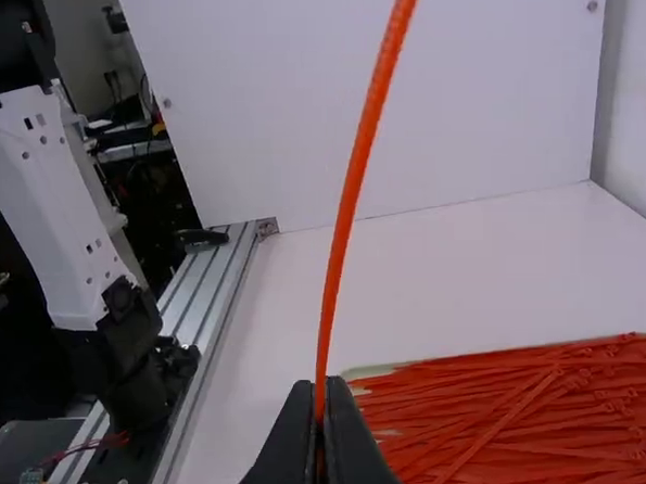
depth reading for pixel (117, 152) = 1.68 m
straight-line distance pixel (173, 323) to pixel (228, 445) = 0.22 m
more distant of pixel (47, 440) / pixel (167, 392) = Pixel (47, 440)
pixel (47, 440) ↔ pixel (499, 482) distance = 0.54 m
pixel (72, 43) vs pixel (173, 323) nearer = Pixel (173, 323)
